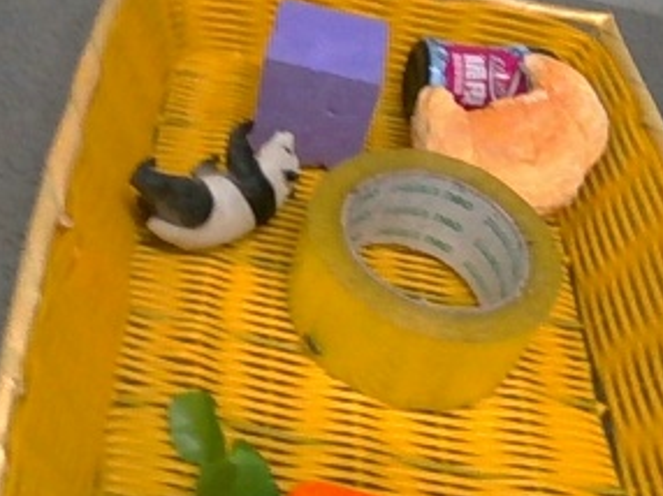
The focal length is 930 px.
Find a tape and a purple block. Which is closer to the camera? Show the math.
Tape: pixel (413, 353), depth ≈ 36.1 cm
Purple block: pixel (325, 54), depth ≈ 44.7 cm
Comparison: 36.1 < 44.7
Answer: tape
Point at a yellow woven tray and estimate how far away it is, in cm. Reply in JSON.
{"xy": [589, 469], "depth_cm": 38.4}
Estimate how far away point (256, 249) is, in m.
0.44
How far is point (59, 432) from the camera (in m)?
0.31
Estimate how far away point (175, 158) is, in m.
0.47
